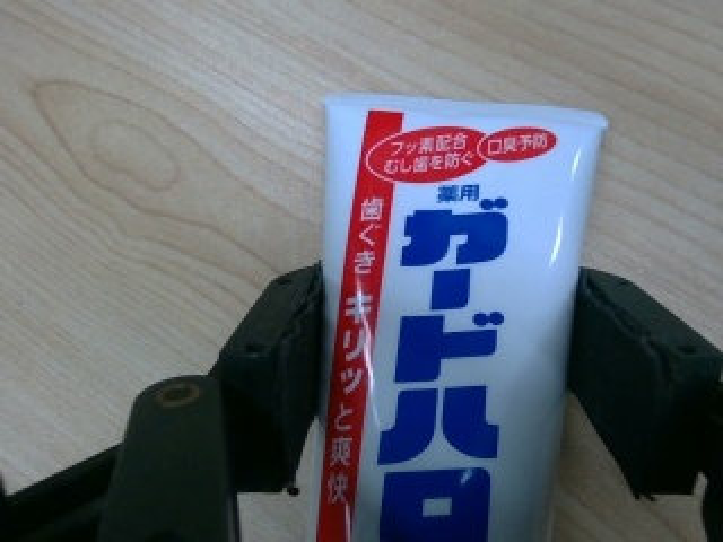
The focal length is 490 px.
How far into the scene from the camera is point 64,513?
0.063 metres

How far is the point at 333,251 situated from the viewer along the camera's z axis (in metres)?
0.085

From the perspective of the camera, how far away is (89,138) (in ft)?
0.412

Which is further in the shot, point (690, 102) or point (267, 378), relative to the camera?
point (690, 102)

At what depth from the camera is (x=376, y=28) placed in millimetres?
117

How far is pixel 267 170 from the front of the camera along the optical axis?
118 millimetres

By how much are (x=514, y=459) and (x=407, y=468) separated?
0.063ft

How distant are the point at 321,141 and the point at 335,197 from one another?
24 mm

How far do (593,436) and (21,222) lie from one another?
143 mm

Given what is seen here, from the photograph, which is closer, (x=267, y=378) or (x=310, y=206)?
(x=267, y=378)

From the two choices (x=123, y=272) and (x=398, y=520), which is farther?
(x=123, y=272)

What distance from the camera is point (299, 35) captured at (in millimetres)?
120

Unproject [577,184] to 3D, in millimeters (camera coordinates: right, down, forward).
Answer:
(43, -17, 93)

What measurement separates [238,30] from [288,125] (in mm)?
27

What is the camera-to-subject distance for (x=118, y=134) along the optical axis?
0.408 ft

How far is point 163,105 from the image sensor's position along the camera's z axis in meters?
0.123

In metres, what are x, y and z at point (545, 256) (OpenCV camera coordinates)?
(0.033, -0.003, 0.085)

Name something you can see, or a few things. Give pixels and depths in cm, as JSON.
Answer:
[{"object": "white toothpaste tube", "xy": [471, 328], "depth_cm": 8.8}]
